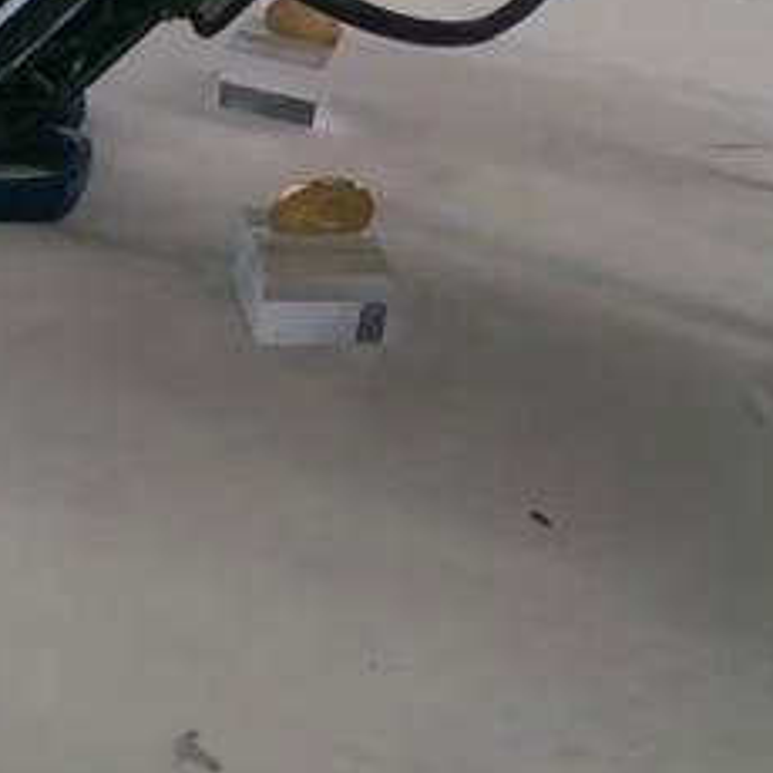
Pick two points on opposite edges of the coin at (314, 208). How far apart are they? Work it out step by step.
Real size ≈ 2.2 cm
Edges: (270, 208), (374, 208)
Apparent size = 374 - 270 = 104 px
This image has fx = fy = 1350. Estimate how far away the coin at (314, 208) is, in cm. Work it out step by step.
Depth = focal length · real size / apparent size = 1350 · 2.2 / 104 = 28.6 cm
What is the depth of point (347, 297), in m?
0.284
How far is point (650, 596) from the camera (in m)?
0.234
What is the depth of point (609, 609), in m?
0.230
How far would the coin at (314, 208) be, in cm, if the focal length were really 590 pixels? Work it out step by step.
Depth = focal length · real size / apparent size = 590 · 2.2 / 104 = 12.5 cm
